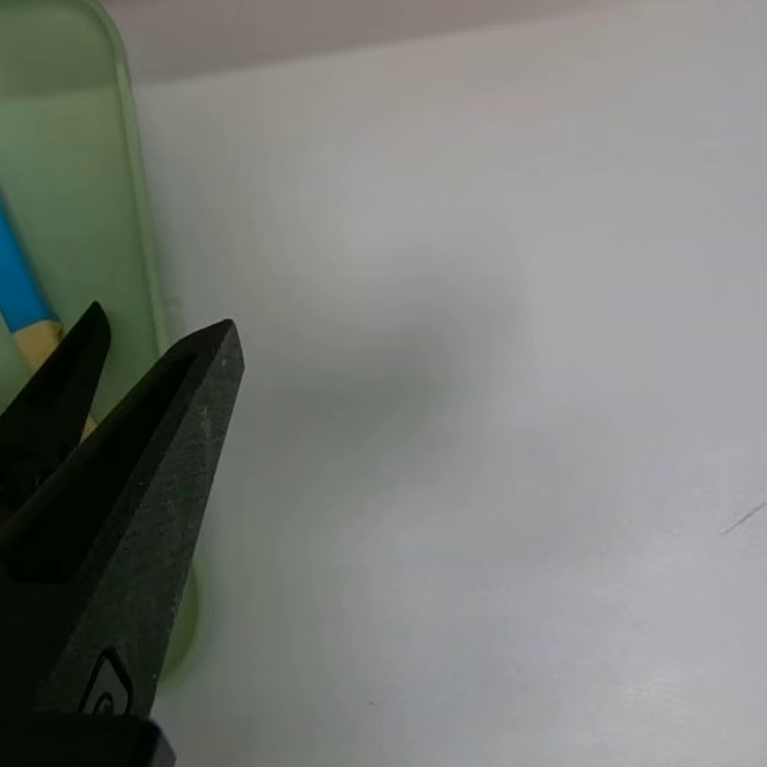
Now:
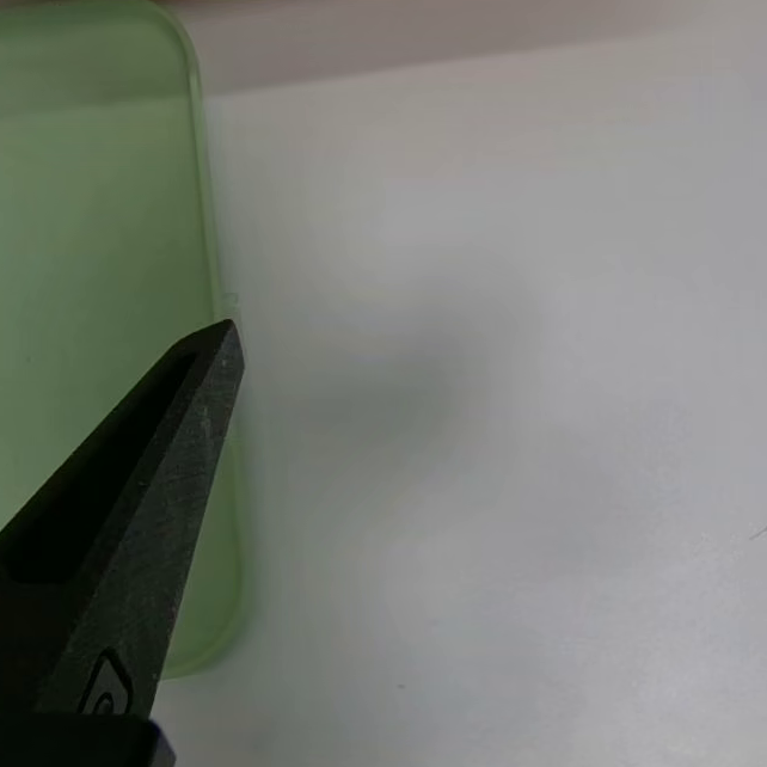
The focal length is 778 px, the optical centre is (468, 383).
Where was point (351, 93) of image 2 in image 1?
[292, 77]
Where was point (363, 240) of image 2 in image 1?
[312, 234]
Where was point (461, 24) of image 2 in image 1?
[405, 0]
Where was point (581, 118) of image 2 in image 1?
[535, 97]
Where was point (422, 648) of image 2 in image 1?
[392, 657]
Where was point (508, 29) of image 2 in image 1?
[455, 4]
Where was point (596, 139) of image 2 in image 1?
[552, 118]
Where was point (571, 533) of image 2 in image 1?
[542, 531]
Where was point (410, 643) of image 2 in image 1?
[380, 653]
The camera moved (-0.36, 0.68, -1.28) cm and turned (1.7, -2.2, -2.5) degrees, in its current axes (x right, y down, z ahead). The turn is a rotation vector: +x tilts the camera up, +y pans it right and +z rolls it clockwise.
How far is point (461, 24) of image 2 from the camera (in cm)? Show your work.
Match in image 1: (405, 0)
Lens distortion: small
Corrected for the turn = (405, 0) rotated by (-1.7, 2.2, 2.5) degrees = (452, 27)
Parallax in x = 452 - 461 = -9 px, too small to triangulate
Estimated depth ~ 32.9 cm
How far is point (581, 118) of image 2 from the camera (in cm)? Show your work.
Match in image 1: (535, 97)
Lens distortion: small
Corrected for the turn = (535, 97) rotated by (-1.7, 2.2, 2.5) degrees = (576, 126)
Parallax in y = 126 - 118 = 8 px, too small to triangulate
Estimated depth ~ 32.3 cm
